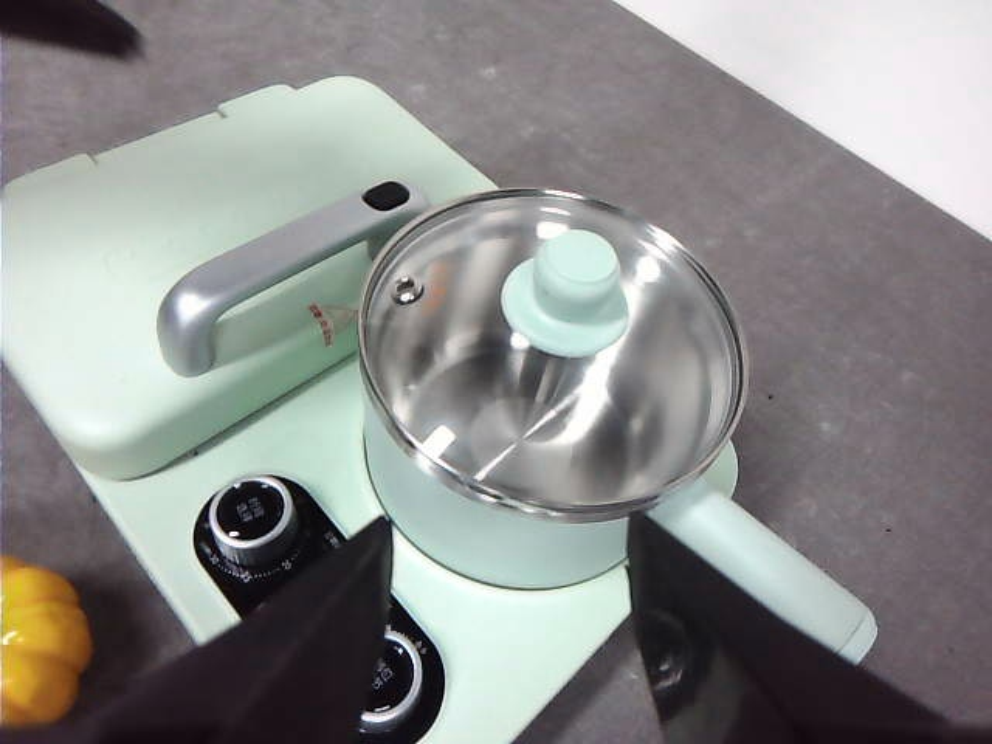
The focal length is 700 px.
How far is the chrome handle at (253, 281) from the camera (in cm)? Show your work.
Real size ≈ 13.0 cm
Endpoints: (160, 348), (393, 182)
Size in pixels = √((393 − 160)² + (348 − 182)²) = 286 px
Distance = focal length × real size ÷ size in pixels = 700 × 13.0 ÷ 286 = 31.8 cm
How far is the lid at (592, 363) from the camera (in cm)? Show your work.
Real size ≈ 15.2 cm
Endpoints: (361, 305), (743, 401)
Size in pixels = √((743 − 361)² + (401 − 305)²) = 394 px
Distance = focal length × real size ÷ size in pixels = 700 × 15.2 ÷ 394 = 27.0 cm
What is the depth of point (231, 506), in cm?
29.0
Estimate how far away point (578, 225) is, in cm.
31.8
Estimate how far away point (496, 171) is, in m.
0.55
